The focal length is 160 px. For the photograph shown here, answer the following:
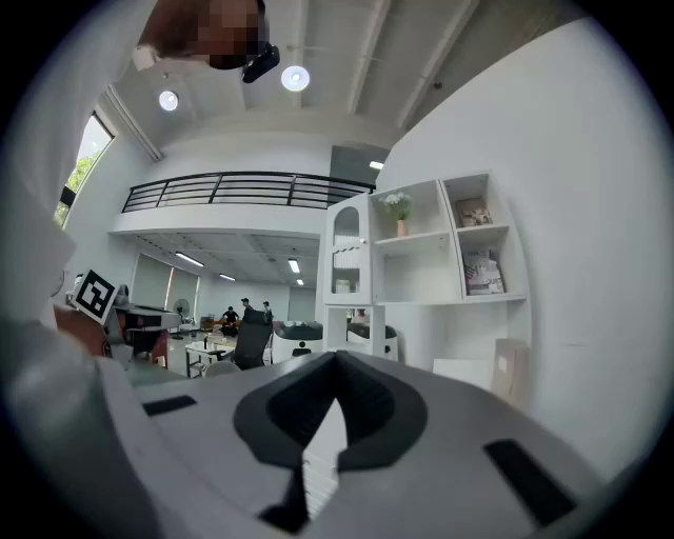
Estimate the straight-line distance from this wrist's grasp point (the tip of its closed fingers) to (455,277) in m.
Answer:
0.694

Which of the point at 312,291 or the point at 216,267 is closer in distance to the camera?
the point at 216,267

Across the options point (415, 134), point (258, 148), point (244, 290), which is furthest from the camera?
point (244, 290)

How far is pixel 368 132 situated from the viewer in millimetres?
3164

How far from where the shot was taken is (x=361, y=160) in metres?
3.540

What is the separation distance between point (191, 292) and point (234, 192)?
5.779m

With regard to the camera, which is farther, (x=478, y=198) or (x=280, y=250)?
(x=280, y=250)

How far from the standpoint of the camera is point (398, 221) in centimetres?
82.3

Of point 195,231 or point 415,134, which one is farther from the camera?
point 195,231

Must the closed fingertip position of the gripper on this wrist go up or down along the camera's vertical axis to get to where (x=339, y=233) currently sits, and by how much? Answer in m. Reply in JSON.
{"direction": "up", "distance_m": 0.290}

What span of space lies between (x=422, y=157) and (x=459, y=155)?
1.915ft

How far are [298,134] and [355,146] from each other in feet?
4.503

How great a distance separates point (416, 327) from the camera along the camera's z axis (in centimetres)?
143.1

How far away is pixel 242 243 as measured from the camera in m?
3.024

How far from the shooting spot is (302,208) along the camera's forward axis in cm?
239.2

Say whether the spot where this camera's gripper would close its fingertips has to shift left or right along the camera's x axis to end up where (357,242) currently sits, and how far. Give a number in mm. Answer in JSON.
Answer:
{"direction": "right", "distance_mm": 113}

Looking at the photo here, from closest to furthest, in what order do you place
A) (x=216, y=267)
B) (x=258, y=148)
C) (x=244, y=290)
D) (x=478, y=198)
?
(x=478, y=198) < (x=258, y=148) < (x=216, y=267) < (x=244, y=290)

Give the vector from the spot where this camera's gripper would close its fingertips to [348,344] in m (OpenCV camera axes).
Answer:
(0.070, 0.407, 0.851)

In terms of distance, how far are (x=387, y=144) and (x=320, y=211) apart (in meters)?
2.727

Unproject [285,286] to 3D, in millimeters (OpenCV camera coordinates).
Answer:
(-2182, 596, 6432)

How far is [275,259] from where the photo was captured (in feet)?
12.456

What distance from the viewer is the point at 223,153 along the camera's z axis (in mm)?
2583

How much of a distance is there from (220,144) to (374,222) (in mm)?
4305

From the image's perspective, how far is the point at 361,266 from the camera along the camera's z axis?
80.5 centimetres

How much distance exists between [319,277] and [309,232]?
2.341ft

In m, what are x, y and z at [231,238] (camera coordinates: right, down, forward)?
(-2.148, -0.690, 2.801)

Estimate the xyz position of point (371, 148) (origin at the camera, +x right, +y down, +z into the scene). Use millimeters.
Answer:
(793, -2967, 3193)
